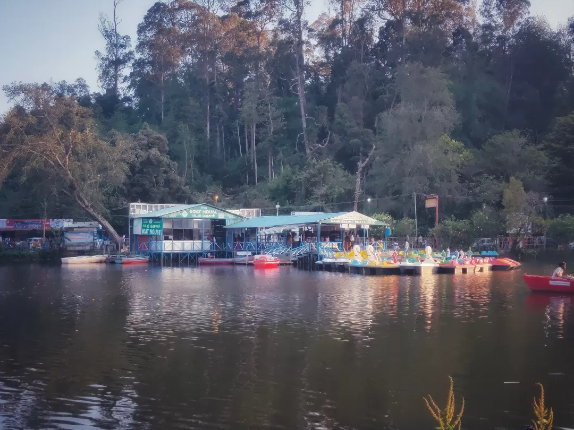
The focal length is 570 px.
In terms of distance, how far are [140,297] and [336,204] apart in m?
33.8

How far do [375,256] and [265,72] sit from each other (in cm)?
3925

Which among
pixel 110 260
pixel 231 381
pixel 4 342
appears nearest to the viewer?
pixel 231 381

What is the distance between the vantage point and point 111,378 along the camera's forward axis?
1122 cm

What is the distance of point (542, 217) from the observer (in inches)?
1879

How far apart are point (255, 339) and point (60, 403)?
5.81m

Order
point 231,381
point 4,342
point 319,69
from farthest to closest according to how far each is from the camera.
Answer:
point 319,69 → point 4,342 → point 231,381

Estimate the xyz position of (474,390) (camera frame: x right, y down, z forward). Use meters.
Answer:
(3.48, 3.26, 10.50)

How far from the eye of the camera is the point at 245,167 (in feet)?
225

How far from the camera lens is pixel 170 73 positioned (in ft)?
240

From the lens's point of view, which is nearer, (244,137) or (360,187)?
(360,187)

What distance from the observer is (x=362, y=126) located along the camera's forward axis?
61031mm

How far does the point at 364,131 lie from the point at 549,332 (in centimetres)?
4577

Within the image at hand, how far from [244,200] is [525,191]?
91.2 ft

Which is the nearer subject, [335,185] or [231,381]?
[231,381]

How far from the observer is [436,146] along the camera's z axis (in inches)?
1889

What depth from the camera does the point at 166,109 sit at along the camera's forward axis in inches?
2886

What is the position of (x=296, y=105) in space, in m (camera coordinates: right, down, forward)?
(1.12, -13.13, 68.12)

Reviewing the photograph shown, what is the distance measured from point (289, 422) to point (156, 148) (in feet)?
165

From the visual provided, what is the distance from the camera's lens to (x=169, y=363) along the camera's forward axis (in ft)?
40.5

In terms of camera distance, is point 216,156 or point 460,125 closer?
point 460,125

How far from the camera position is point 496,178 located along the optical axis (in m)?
51.8

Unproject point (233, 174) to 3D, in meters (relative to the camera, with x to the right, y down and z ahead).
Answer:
(-6.55, -4.92, 69.50)
